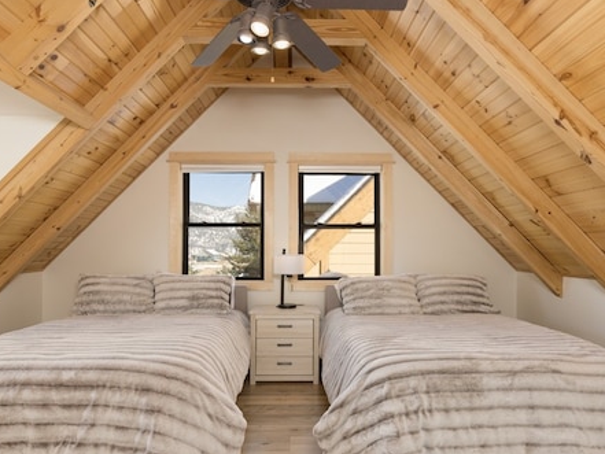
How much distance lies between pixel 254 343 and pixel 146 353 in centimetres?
157

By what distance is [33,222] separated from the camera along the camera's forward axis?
3.51 m

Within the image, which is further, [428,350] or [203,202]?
[203,202]

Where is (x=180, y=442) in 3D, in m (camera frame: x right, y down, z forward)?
(-0.49, 0.86, 1.90)

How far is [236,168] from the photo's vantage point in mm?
4275

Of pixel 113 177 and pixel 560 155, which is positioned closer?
pixel 560 155

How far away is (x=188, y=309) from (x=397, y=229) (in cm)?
191

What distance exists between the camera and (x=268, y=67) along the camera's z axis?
3866 mm

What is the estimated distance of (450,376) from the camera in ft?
6.64

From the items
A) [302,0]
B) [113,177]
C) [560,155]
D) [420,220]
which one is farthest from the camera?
[420,220]

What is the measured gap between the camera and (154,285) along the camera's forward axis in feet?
12.3

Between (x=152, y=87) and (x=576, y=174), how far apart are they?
2.60m

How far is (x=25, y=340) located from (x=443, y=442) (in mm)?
2093

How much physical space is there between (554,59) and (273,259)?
9.02 feet

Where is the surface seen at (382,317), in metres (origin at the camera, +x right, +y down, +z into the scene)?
(0.57, 0.65, 3.39)

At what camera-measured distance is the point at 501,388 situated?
2.00 m

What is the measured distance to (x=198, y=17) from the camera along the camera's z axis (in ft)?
9.07

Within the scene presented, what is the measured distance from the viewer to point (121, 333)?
2.68m

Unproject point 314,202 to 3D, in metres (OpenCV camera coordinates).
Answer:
(0.12, -0.22, 4.37)

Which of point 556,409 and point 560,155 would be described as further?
point 560,155

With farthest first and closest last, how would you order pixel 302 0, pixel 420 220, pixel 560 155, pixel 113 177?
pixel 420 220
pixel 113 177
pixel 560 155
pixel 302 0

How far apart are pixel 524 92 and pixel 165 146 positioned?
305cm

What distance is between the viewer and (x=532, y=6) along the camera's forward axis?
1.86m
